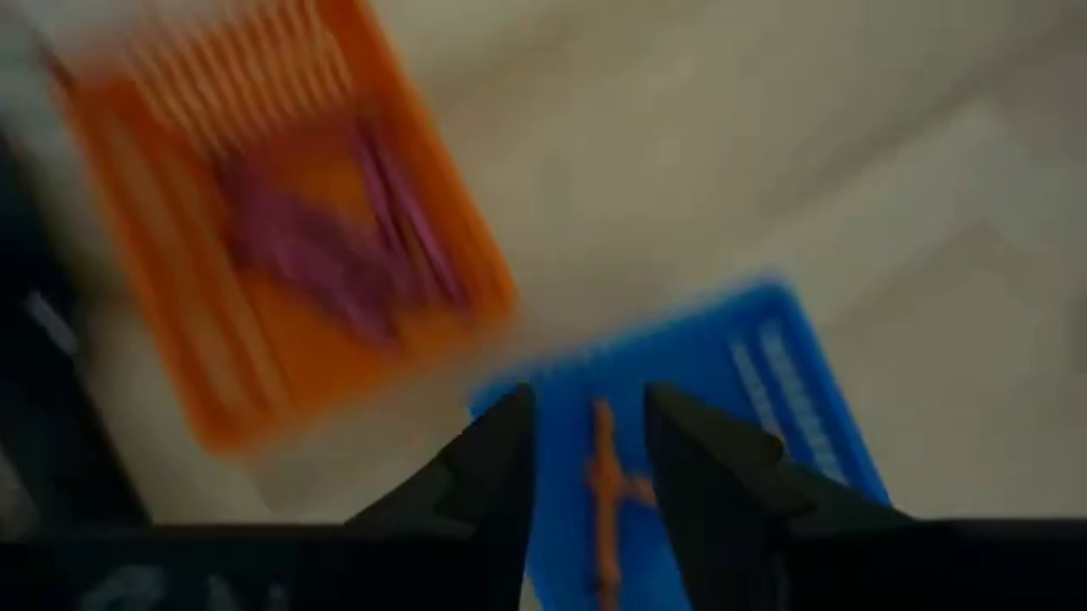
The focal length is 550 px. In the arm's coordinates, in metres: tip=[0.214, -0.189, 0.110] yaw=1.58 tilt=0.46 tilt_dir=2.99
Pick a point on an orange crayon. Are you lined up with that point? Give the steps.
Orange crayon: at (598, 493)
Spot straight below the gripper: (550, 387)
Error right in the picture ≈ 0.018 m
Error up in the picture ≈ -0.041 m
Picture right, in the arm's axes = (cos(yaw), sin(yaw)) = (cos(1.58), sin(1.58)) = (-0.009, 1.000)
Picture up, in the arm's axes = (-sin(yaw), cos(yaw)) = (-1.000, -0.009)
Move = error right * picture right + error up * picture up = 0.018 * (-0.009, 1.000) + (-0.041) * (-1.000, -0.009) = (0.041, 0.018) m
New position = tip + move = (0.214, -0.189) + (0.041, 0.018) = (0.255, -0.171) m
Length of the move = sqrt(0.041^2 + 0.018^2) = 0.045 m
Lined up (within 0.02 m)? 0.045 >= 0.02, so no
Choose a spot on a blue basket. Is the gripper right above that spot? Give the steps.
Blue basket: at (766, 391)
Spot straight below the gripper: (550, 387)
Error right in the picture ≈ 0.077 m
Error up in the picture ≈ -0.001 m
Picture right, in the arm's axes = (cos(yaw), sin(yaw)) = (cos(1.58), sin(1.58)) = (-0.009, 1.000)
Picture up, in the arm's axes = (-sin(yaw), cos(yaw)) = (-1.000, -0.009)
Move = error right * picture right + error up * picture up = 0.077 * (-0.009, 1.000) + (-0.001) * (-1.000, -0.009) = (0.000, 0.077) m
New position = tip + move = (0.214, -0.189) + (0.000, 0.077) = (0.214, -0.112) m
Length of the move = sqrt(0.000^2 + 0.077^2) = 0.077 m
Lined up (within 0.02 m)? 0.077 >= 0.02, so no
